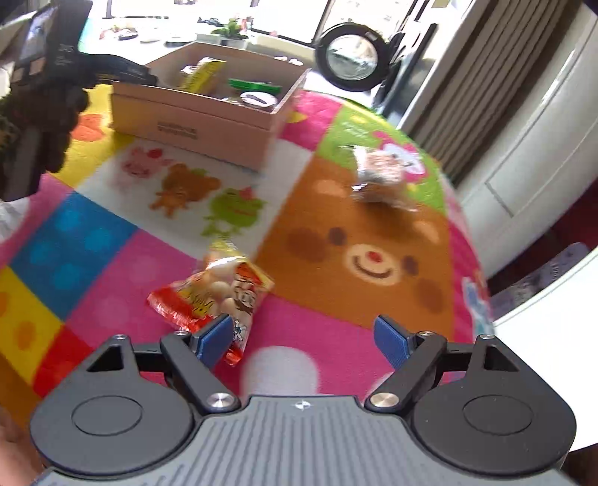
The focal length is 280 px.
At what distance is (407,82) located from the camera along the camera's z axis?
101.0 centimetres

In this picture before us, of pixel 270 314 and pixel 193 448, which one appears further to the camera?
pixel 270 314

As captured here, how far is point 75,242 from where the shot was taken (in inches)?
6.78

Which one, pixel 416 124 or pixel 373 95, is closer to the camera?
pixel 416 124

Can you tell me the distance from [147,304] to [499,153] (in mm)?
945

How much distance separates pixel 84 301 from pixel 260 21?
2.959 metres

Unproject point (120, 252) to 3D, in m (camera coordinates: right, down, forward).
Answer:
(-0.140, 0.001, 0.184)

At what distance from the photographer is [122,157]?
238 millimetres

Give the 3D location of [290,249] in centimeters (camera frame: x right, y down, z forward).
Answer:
(-1.0, -0.1, 23.6)

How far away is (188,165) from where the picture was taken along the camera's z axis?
25.7 cm

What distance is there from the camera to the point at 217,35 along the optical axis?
1786 mm

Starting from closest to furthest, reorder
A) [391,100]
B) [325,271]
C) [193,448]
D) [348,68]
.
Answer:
[193,448]
[325,271]
[391,100]
[348,68]

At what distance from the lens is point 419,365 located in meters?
0.069

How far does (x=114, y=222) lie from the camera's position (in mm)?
195

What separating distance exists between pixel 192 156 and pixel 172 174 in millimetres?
35

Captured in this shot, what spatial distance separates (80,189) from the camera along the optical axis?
0.200 m

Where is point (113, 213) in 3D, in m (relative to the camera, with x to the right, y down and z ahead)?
(-0.163, -0.033, 0.200)

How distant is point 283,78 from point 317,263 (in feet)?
0.971

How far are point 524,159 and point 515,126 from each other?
0.453ft

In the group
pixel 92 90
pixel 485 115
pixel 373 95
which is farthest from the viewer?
pixel 373 95

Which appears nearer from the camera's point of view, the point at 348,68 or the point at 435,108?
the point at 435,108

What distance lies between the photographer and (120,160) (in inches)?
9.25
